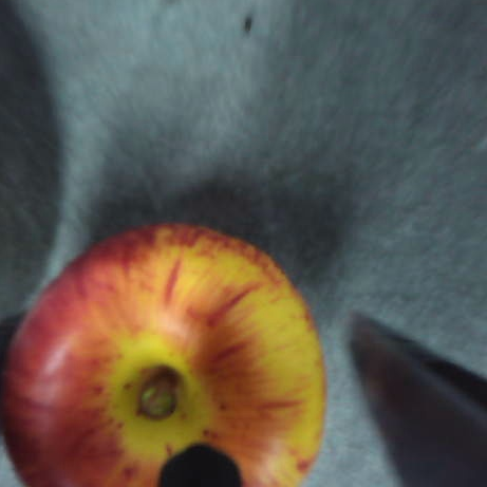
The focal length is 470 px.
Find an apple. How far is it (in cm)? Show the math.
Location: (170, 341)
Opposite edges: (8, 355), (321, 355)
Span in the image = 321 - 8 = 313 px
True span ≈ 6.4 cm
Distance = focal length × true span / span in the image = 470 × 6.4 / 313 = 9.6 cm
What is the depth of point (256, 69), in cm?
14.7
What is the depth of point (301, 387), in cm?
9.0
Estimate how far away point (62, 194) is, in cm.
15.3
